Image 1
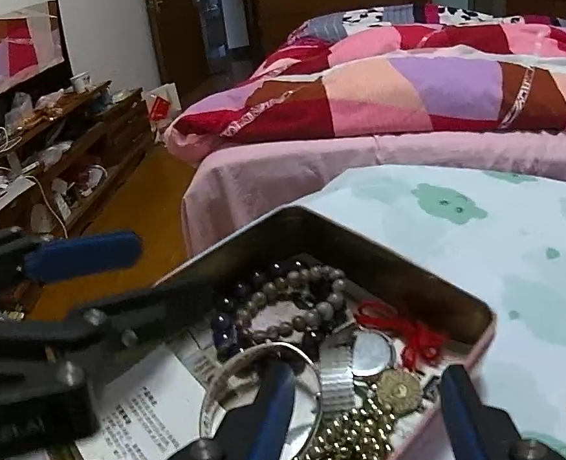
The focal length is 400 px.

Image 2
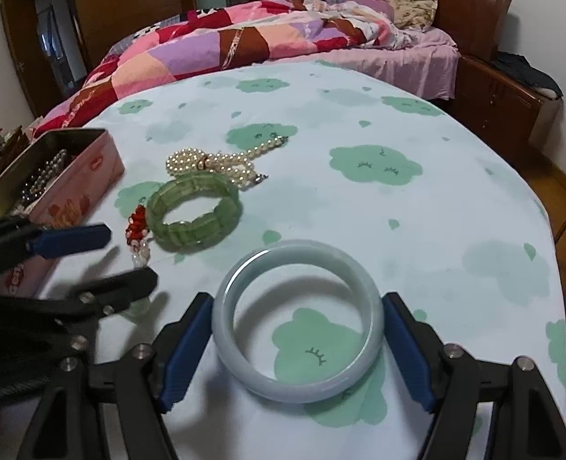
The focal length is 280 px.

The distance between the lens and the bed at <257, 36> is 820 millimeters.
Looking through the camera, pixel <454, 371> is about 59 millimeters away.
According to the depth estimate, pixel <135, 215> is 176 millimeters from the camera.
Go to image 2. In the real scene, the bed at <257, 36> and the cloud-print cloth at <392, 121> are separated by 869 millimeters, point to point.
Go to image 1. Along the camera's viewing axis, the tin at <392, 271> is 209 millimeters out.
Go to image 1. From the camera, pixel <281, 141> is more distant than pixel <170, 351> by 614 millimeters.
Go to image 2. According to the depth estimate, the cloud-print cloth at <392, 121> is 230 millimeters from the camera.
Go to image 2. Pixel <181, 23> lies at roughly 903 millimeters from the camera.
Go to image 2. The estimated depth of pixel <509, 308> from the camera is 105 millimeters.
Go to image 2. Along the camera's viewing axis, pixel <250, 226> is 172 millimeters out.
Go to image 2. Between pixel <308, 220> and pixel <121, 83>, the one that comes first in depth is pixel <308, 220>.
